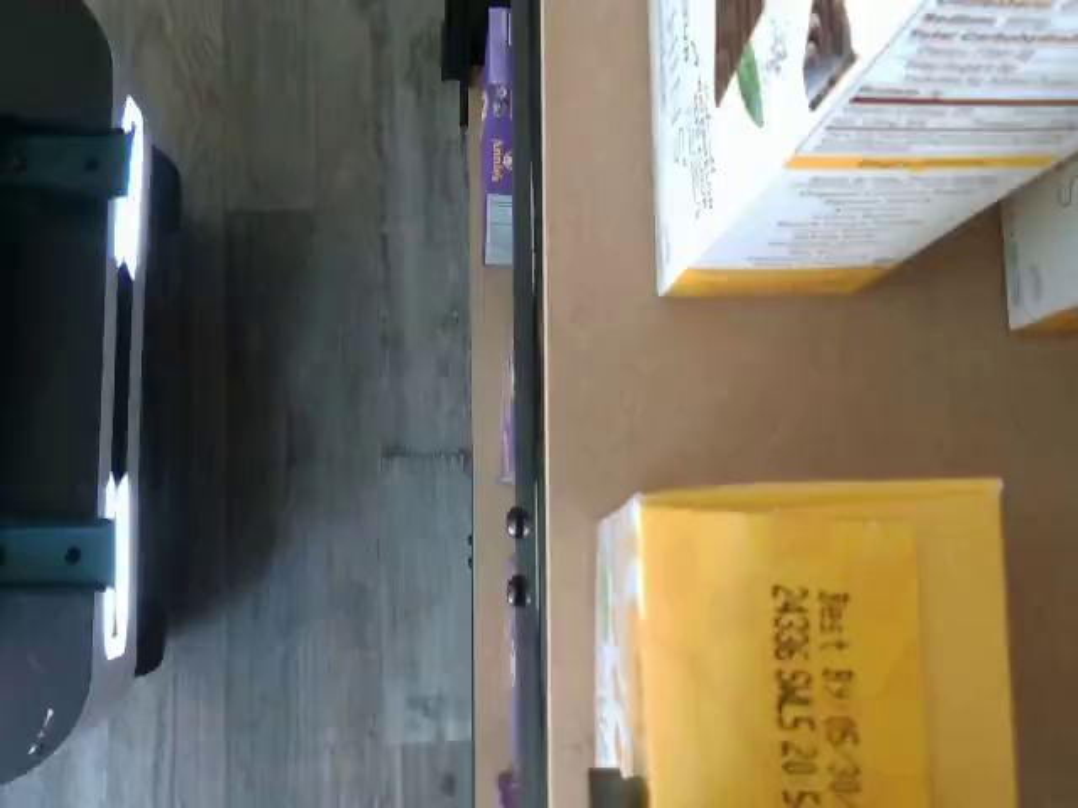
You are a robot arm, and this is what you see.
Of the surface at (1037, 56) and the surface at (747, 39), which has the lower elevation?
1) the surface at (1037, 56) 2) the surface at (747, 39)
2
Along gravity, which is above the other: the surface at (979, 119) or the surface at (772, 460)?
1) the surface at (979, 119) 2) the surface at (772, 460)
1
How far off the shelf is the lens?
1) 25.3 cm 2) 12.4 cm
1
